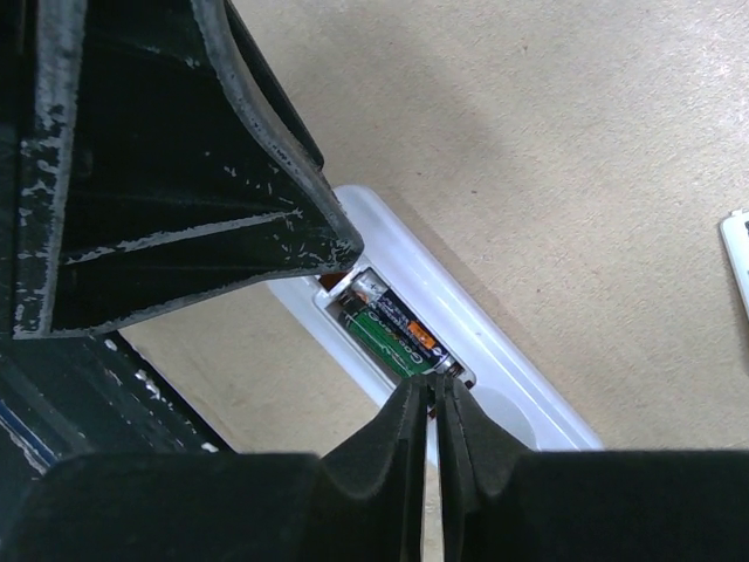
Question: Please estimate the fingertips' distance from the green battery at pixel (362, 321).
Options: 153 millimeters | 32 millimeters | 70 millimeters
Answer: 32 millimeters

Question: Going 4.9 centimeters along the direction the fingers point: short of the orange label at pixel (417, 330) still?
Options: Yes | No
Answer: No

